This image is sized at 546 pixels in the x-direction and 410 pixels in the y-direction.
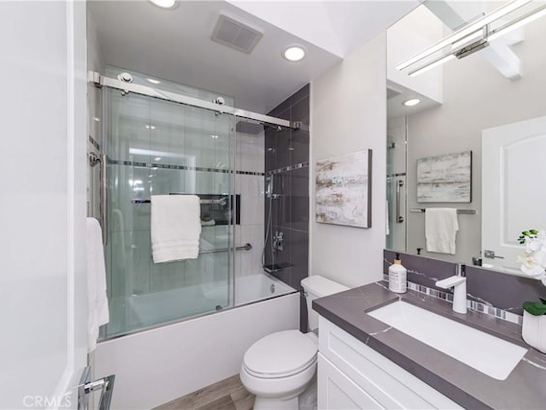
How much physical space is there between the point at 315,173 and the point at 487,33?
49.3 inches

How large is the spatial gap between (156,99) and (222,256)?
4.39 ft

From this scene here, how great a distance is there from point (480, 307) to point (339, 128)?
1333 millimetres

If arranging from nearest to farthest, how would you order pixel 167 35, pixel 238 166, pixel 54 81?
pixel 54 81, pixel 167 35, pixel 238 166

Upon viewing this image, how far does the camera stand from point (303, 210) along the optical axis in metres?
2.14

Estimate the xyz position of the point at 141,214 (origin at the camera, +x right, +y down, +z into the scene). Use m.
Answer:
(-0.96, 0.07, 1.83)

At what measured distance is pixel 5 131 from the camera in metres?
0.31

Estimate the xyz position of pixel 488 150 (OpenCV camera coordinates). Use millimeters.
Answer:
(940, -237, 984)

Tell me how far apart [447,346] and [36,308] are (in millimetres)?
1221

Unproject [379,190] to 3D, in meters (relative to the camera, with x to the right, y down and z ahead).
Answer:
(0.67, -0.09, 1.46)

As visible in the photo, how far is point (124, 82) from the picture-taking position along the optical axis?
5.39ft

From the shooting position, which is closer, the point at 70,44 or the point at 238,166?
the point at 70,44

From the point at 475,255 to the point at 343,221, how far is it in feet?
2.55

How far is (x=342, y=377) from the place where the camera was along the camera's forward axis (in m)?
0.94

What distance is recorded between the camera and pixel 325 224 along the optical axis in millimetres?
1884

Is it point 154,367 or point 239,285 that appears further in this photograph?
point 239,285

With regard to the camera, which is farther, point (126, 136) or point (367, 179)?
point (126, 136)

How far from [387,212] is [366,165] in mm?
326

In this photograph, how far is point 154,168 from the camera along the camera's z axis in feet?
6.19

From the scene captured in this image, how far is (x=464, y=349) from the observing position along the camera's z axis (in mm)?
853

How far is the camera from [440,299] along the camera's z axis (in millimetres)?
1108

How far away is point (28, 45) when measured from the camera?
0.37m

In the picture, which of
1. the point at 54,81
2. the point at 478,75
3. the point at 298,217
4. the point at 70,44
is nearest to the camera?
the point at 54,81
